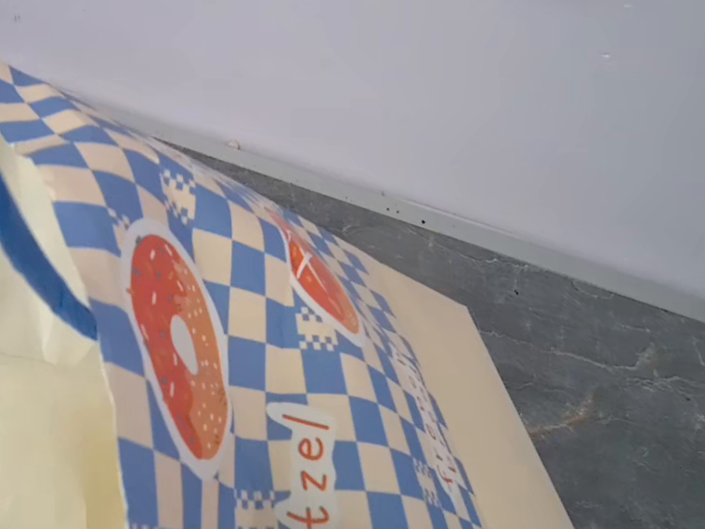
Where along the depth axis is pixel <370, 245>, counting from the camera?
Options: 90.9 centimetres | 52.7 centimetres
52.7 centimetres
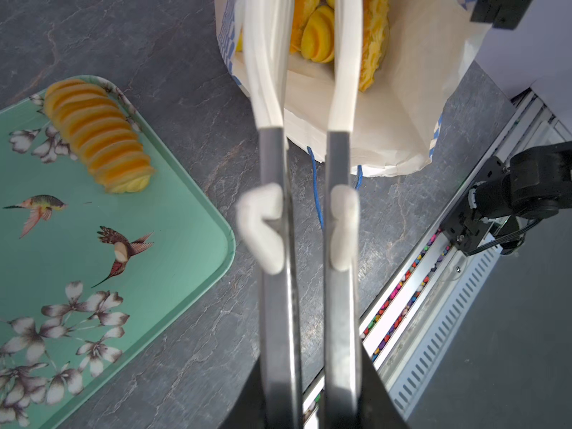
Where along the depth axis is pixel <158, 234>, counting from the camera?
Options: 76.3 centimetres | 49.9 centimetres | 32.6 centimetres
32.6 centimetres
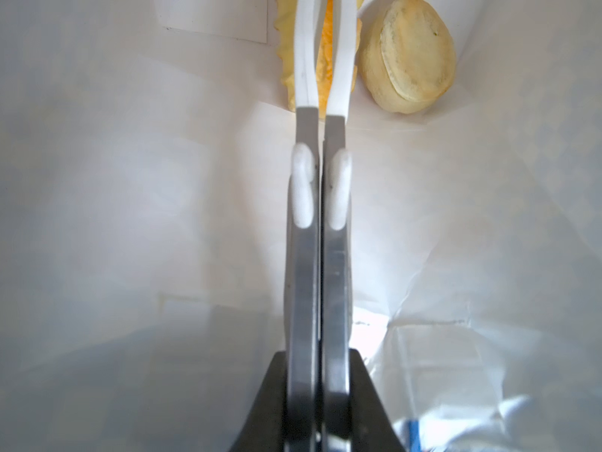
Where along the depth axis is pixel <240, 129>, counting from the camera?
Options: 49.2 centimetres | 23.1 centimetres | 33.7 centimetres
23.1 centimetres
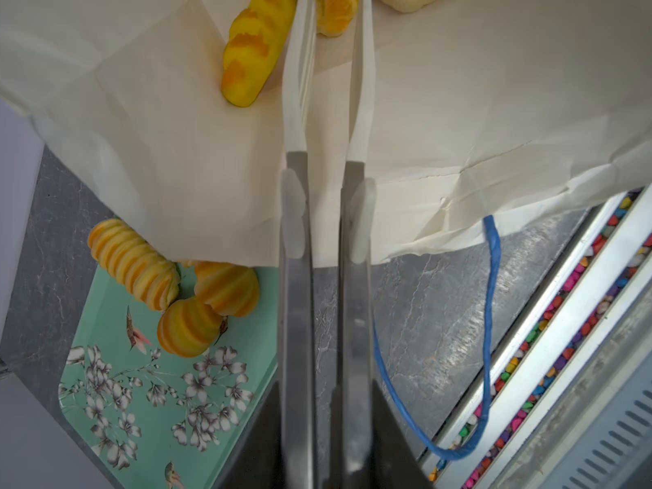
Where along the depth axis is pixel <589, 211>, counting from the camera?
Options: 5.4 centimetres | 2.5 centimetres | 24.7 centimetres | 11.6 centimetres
24.7 centimetres
